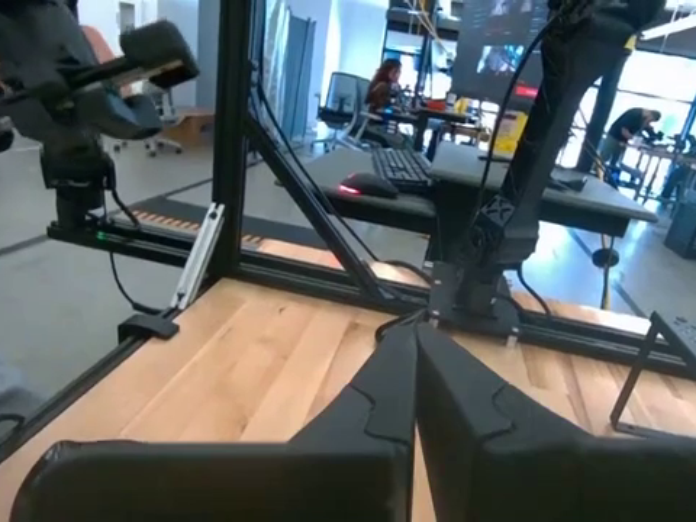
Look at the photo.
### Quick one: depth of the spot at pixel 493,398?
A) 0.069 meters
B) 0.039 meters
A

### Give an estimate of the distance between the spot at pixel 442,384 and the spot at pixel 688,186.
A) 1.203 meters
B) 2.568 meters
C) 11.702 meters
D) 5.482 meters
D

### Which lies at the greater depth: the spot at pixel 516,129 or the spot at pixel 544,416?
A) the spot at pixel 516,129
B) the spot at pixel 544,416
A

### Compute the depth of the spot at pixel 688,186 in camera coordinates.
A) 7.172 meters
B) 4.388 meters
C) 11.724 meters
B

